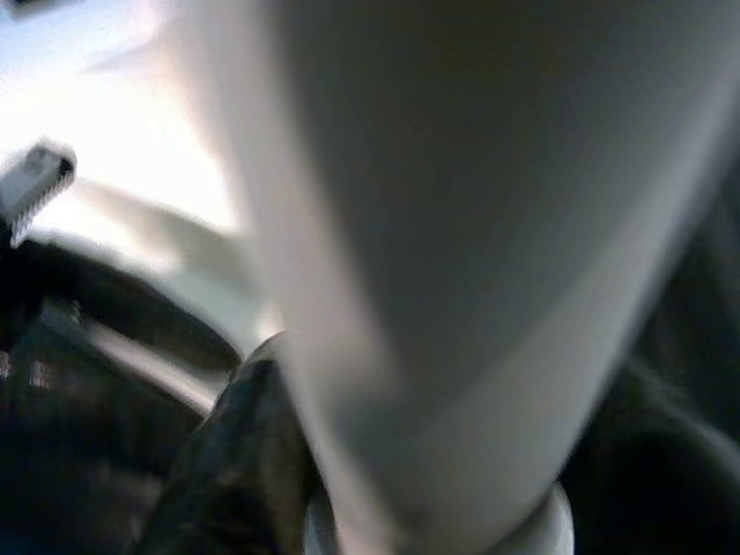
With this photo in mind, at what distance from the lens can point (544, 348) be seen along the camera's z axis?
8.8 centimetres

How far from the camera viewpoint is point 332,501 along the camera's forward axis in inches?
2.50

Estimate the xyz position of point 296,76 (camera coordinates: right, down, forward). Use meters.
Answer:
(-0.014, -0.036, 0.085)

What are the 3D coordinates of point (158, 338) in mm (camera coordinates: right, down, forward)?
(-63, 20, 138)

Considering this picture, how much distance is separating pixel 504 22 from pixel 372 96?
0.03 m

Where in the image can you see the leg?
[463, 265]

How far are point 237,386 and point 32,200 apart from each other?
0.304 ft

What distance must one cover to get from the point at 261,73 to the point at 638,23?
0.244 ft

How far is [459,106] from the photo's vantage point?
0.304ft

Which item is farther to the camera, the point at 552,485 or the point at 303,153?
the point at 303,153

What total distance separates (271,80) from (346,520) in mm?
76

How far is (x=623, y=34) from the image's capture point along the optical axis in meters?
0.09

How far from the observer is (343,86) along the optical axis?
0.09 meters

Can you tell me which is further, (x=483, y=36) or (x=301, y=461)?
(x=483, y=36)

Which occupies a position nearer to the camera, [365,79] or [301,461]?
[301,461]

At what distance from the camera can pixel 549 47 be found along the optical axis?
8.8 centimetres

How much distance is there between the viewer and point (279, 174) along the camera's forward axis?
4.09 inches

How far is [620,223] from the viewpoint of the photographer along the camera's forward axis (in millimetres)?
112
